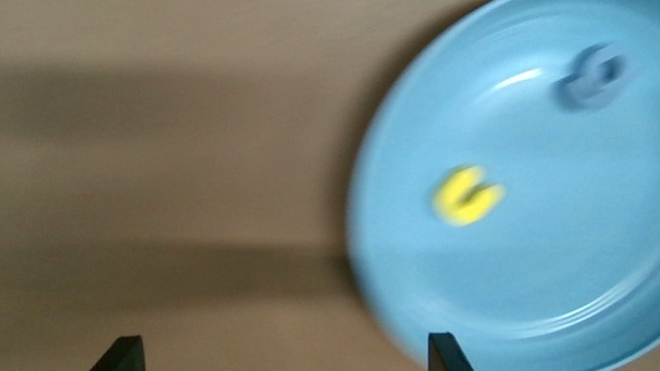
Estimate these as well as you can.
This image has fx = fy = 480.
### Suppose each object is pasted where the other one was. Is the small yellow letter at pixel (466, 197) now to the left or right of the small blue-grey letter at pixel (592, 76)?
Right.

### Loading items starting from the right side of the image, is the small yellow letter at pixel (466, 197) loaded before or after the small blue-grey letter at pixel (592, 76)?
After.

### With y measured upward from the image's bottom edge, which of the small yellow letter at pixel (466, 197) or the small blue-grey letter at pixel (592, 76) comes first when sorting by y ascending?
The small yellow letter.

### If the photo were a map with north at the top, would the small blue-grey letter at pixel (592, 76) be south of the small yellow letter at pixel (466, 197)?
No.

